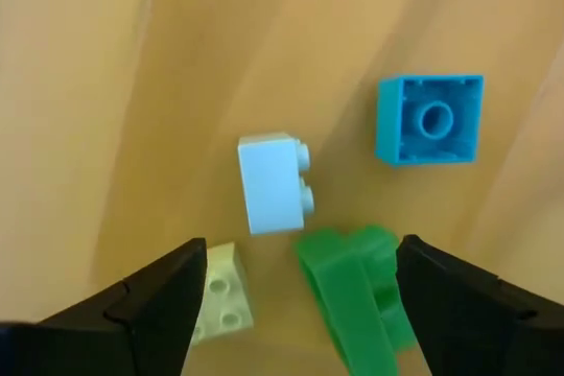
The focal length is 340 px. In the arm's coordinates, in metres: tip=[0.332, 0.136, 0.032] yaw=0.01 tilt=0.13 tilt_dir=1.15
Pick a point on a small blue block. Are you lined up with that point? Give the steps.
Small blue block: pixel (428, 106)
Where the gripper would land: (295, 237)
Offset right in the image ≈ 0.049 m
Offset up in the image ≈ 0.046 m
Image right, in the arm's axes = (cos(yaw), sin(yaw)) = (cos(0.01), sin(0.01)) = (1.000, 0.010)
Image up, in the arm's axes = (-sin(yaw), cos(yaw)) = (-0.010, 1.000)
Move = offset right × image right + offset up × image up = 0.049 × (1.000, 0.010) + 0.046 × (-0.010, 1.000) = (0.049, 0.046) m
New position = tip + move = (0.332, 0.136) + (0.049, 0.046) = (0.381, 0.182) m
Length of the move = √(0.049² + 0.046²) = 0.067 m
Lined up (within 0.02 m)? 0.067 ≥ 0.02, so no
